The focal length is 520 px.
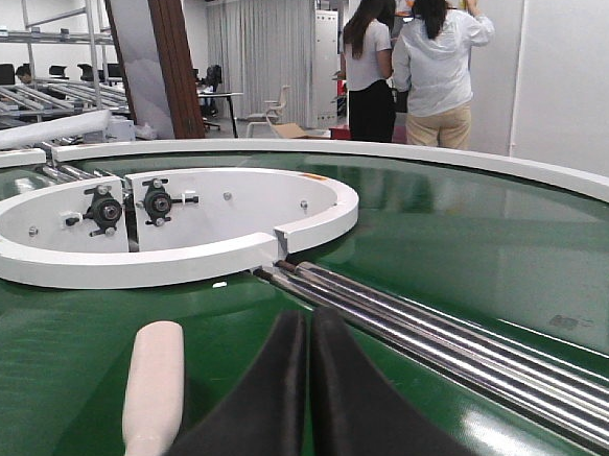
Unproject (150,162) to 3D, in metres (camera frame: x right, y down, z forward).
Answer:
(-0.444, -0.191, 1.496)

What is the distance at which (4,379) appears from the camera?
45.5 cm

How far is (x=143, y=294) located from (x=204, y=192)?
22.18 inches

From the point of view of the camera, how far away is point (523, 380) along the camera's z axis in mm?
449

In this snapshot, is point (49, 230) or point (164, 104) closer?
point (49, 230)

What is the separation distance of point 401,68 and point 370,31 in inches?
11.70

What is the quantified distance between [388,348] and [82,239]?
726 mm

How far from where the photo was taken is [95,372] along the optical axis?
0.464 metres

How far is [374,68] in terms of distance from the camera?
2.949 meters

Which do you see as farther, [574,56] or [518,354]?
[574,56]

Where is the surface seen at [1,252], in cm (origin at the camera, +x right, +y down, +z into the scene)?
(-37.7, 3.0, 65.0)

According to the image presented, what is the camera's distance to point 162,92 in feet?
6.631

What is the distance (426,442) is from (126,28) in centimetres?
228.9

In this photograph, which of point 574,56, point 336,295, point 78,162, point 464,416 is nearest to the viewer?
point 464,416

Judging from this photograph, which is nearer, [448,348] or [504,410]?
[504,410]

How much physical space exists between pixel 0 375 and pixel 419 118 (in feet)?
8.672

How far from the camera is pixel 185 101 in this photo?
200.3 cm

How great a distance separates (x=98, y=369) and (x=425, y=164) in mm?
1128

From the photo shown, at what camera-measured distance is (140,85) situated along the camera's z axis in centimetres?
215.7

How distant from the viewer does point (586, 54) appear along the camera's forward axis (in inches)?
112.33

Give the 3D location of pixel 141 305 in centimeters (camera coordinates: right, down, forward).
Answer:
(-18.4, 8.7, 58.8)

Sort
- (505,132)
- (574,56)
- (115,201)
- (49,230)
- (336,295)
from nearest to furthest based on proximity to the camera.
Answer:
(336,295) < (49,230) < (115,201) < (574,56) < (505,132)

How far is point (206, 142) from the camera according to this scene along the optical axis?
5.645 feet
